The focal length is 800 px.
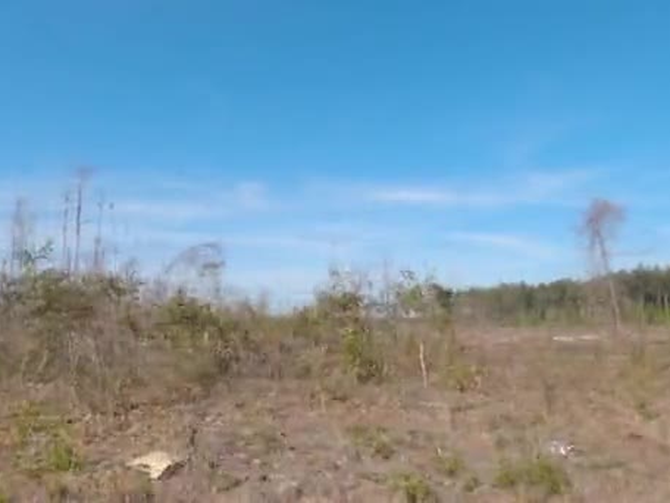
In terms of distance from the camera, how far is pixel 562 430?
695 centimetres

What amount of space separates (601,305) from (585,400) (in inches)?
322

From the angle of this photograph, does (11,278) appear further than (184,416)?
Yes

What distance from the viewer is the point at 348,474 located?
5.56m

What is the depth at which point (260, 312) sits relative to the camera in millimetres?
10398

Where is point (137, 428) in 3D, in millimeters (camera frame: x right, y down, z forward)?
(-1705, 1528, 6891)

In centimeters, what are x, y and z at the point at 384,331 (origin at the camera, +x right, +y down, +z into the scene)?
(64, 104, 1036)

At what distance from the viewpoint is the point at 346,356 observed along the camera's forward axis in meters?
9.64

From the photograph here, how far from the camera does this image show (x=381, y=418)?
295 inches

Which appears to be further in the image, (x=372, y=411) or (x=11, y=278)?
(x=11, y=278)

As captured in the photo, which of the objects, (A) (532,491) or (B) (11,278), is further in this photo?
(B) (11,278)

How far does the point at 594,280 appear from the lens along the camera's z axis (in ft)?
57.6

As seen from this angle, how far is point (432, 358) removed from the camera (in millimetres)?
10324

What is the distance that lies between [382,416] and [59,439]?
2.94 m

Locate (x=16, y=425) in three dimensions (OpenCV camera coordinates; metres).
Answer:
(-2.66, 1.45, 6.66)

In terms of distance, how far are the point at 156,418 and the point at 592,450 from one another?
3.82m

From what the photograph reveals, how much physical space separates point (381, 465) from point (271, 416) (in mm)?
2021

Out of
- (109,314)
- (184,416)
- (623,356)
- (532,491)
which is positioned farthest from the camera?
(623,356)

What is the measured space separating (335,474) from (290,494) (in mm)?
550

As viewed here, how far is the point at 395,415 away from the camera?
25.1 feet

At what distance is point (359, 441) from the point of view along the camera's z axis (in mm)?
6408

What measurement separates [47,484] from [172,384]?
154 inches

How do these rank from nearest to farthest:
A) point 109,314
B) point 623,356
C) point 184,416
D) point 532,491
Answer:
point 532,491 < point 184,416 < point 109,314 < point 623,356
